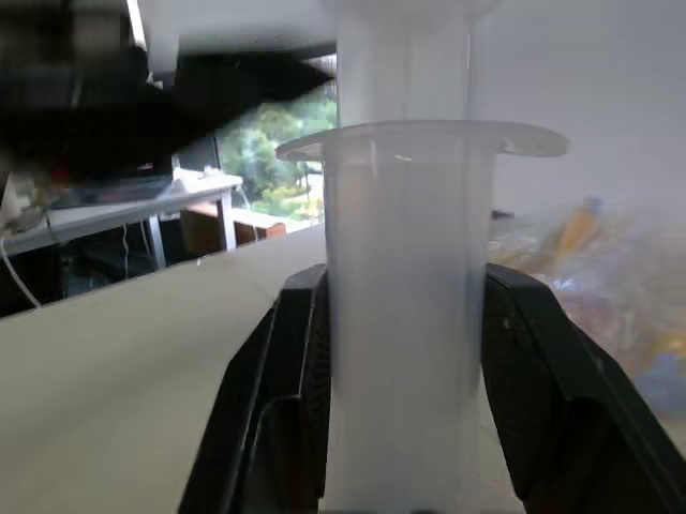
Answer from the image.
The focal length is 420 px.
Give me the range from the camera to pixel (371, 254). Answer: 8.0 centimetres
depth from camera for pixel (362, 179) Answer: 7.9 centimetres
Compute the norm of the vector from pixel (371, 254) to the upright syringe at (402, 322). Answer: 1.5 centimetres
